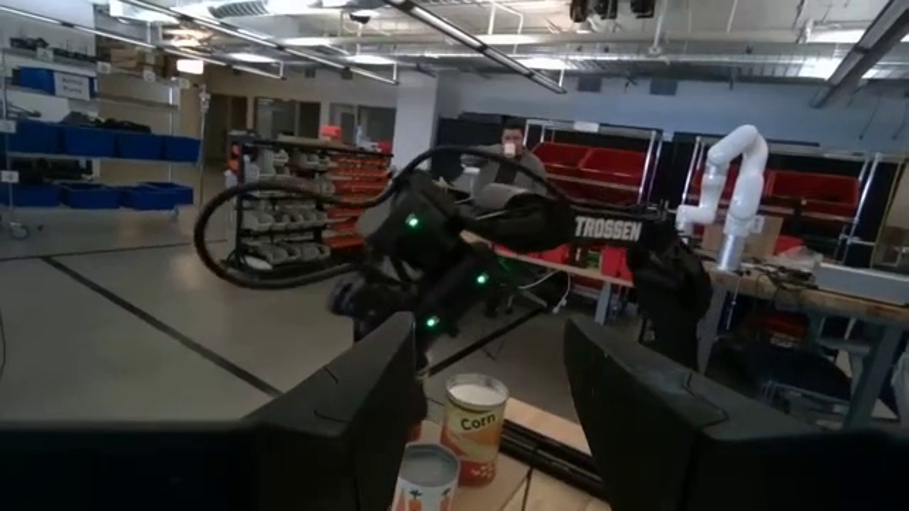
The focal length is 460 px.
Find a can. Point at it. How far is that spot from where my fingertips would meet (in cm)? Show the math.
Where the fingertips would meet: at (500, 340), depth ≈ 11.0 cm
Can: at (475, 391), depth ≈ 49.2 cm
Forward = object depth − fingertip depth = 49.2 − 11.0 = 38.2 cm
Right of the fingertips ≈ 0.9 cm
Down from the fingertips ≈ 12.2 cm
Total distance = √(forward² + right² + down²) = √(38.2² + 0.9² + 12.2²) = 40.1 cm
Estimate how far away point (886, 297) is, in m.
1.765
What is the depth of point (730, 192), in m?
2.109
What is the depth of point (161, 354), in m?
2.691
